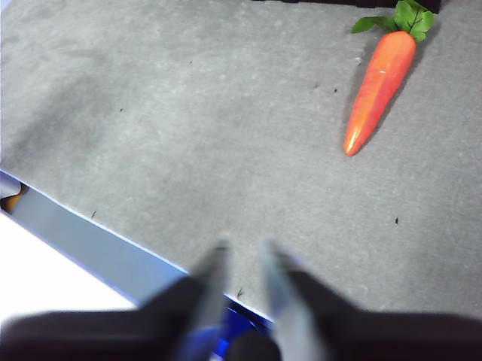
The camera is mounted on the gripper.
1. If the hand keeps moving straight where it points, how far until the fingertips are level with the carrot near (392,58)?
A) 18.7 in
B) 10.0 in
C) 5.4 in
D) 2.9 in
B
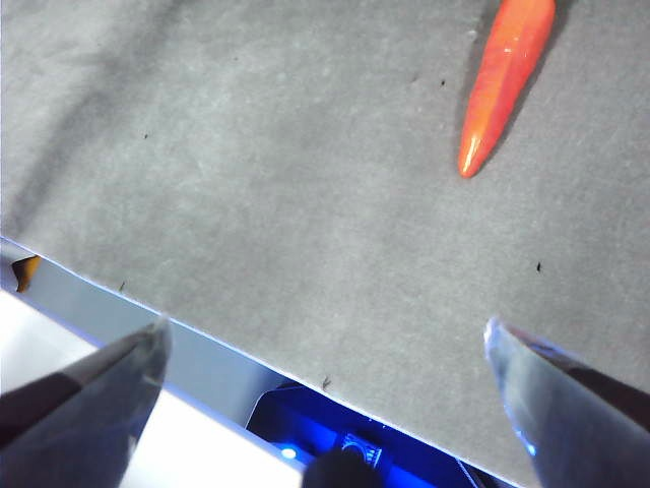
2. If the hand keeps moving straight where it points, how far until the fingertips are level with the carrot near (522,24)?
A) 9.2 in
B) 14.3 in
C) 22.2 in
A
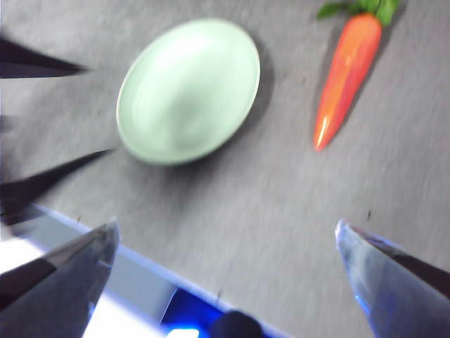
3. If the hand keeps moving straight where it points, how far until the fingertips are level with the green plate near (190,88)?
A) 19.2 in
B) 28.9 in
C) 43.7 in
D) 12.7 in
D
